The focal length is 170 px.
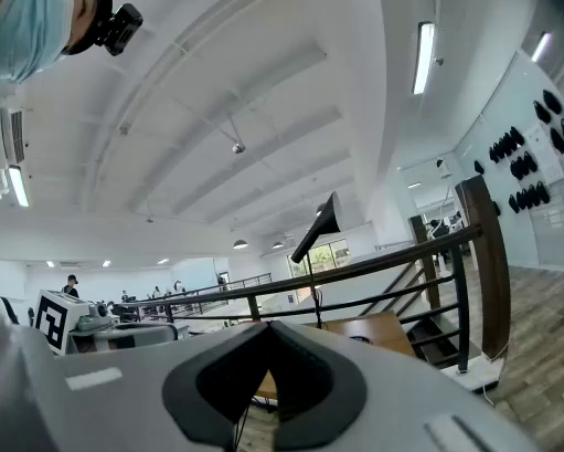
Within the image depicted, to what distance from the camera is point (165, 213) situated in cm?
499.1

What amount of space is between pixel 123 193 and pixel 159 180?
125.0 centimetres

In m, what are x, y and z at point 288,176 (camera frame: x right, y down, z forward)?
(0.215, -1.568, 5.201)

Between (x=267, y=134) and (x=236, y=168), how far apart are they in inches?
49.00

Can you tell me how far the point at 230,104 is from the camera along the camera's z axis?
2.451 meters

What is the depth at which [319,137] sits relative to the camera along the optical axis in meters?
3.916

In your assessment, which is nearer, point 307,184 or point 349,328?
point 349,328

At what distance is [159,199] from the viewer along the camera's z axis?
4206mm

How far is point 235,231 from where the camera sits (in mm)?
6727

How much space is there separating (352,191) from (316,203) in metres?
1.536

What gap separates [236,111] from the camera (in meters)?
2.547

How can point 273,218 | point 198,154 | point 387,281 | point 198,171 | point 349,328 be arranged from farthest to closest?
point 273,218 → point 198,171 → point 198,154 → point 387,281 → point 349,328

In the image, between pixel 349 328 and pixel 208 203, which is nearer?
pixel 349 328

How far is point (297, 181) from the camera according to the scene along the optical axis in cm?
532.2

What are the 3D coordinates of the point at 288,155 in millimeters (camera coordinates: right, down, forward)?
(187, -1871, 4291)

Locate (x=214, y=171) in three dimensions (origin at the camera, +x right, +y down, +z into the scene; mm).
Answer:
(-1738, -1441, 4099)

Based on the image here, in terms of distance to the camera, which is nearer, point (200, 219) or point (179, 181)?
point (179, 181)

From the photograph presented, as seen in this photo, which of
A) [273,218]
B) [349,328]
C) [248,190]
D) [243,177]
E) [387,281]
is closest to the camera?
[349,328]

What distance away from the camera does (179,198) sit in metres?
4.576

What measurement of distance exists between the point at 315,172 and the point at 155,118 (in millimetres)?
4234

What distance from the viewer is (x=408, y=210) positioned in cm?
293.0

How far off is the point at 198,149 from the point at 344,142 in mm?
3686

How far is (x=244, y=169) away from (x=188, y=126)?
1.875 m
